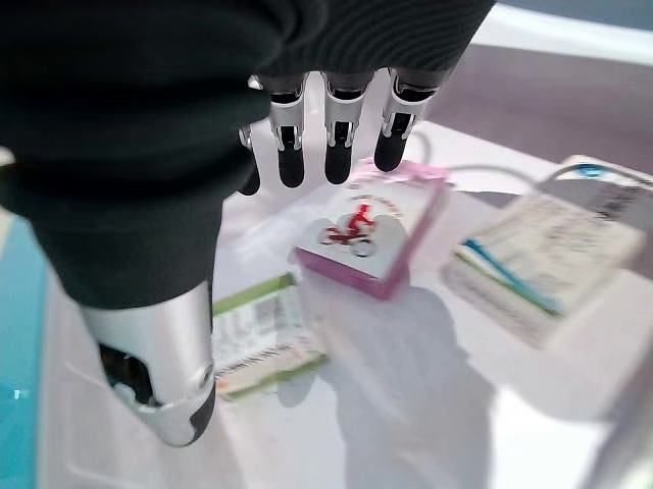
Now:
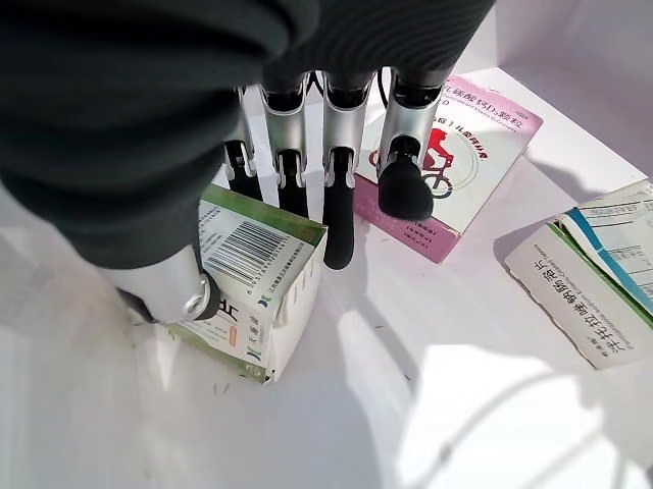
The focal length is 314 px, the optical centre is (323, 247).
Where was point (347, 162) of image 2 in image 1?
moved
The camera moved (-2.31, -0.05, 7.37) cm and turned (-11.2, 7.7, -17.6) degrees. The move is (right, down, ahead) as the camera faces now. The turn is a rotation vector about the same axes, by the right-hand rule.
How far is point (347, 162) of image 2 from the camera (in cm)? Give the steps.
Same point in image 1: it moved, so can't triangulate
Estimated depth: about 14.4 cm
